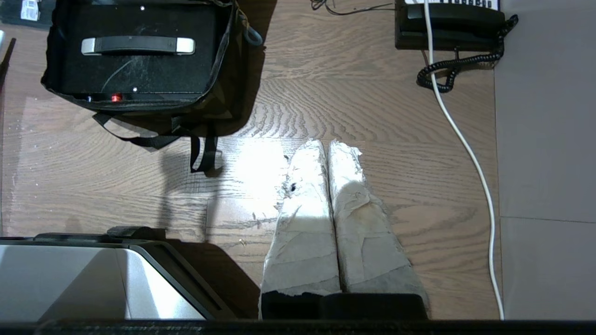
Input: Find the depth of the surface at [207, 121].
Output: Around 24.1 inches.
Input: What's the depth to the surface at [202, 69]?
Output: Approximately 20.2 inches.
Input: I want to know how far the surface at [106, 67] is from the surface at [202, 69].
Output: Just about 6.5 inches.
